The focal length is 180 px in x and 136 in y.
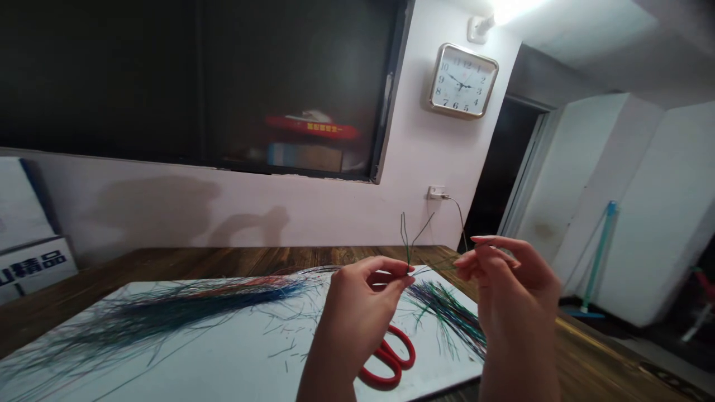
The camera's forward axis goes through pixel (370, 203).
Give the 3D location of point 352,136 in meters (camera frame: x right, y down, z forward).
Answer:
(-0.074, -0.363, 0.722)

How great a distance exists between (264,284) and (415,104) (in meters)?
0.929

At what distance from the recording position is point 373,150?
2.451 ft

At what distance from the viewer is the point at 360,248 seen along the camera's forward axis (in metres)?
0.768

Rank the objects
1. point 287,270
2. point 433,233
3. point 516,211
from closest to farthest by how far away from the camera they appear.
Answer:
1. point 287,270
2. point 433,233
3. point 516,211

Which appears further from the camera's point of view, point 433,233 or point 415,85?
point 433,233

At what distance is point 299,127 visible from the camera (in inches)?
26.03

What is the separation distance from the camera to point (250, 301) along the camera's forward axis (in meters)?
0.383

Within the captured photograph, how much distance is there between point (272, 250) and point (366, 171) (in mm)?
561

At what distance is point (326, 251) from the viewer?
715 millimetres

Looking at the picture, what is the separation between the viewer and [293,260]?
0.610 m

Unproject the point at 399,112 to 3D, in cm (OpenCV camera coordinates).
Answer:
(11.0, -46.9, 68.7)

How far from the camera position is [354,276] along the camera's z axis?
0.150 metres

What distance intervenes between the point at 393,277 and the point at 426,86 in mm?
856

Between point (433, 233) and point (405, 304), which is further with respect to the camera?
point (433, 233)

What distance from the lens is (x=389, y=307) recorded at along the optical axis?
5.65 inches

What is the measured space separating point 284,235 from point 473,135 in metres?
0.995

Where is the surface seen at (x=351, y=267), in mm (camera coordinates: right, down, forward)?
(-17, 77, 158)

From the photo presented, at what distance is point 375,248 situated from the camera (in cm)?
77.8

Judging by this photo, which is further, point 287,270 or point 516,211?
point 516,211

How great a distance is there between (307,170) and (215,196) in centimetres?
33.2

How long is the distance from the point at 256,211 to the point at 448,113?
916 millimetres

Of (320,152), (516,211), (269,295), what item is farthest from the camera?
(516,211)
